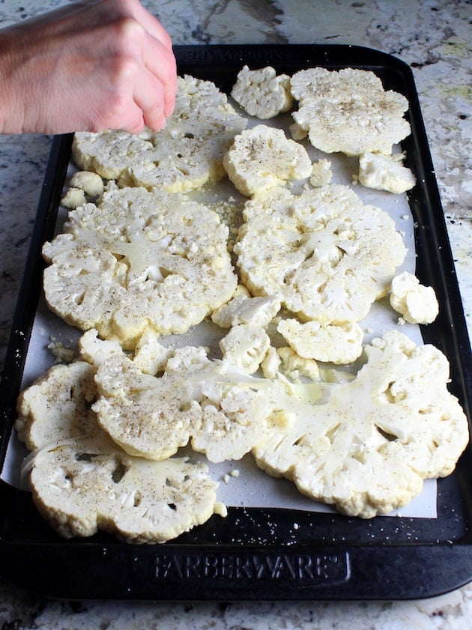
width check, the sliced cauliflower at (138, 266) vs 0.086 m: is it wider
yes
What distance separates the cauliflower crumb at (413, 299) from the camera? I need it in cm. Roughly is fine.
75 cm
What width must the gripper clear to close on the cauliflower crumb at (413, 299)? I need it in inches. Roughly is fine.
1 in
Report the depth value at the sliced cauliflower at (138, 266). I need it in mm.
766 mm
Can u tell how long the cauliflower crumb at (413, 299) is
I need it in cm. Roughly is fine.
4 cm
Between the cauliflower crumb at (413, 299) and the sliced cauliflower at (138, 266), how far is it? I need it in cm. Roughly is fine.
19 cm
